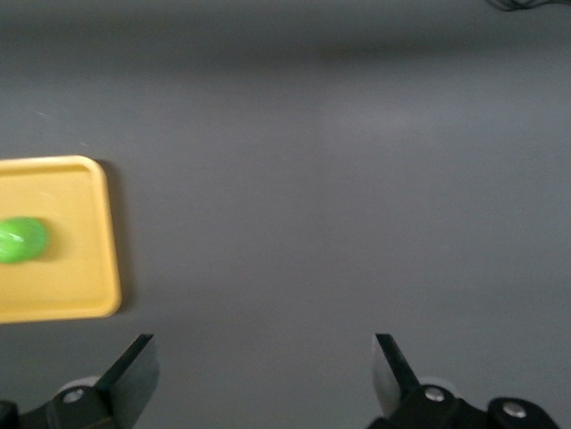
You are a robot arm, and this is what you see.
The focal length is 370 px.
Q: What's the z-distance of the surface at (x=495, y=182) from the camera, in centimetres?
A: About 60.8 centimetres
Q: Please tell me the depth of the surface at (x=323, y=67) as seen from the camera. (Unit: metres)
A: About 0.580 metres
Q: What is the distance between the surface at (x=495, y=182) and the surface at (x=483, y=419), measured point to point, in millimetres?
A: About 598 millimetres
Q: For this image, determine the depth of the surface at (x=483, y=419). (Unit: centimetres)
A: About 9.9 centimetres
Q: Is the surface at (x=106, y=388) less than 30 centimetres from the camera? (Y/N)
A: Y
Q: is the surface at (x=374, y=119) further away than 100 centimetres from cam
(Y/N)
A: N
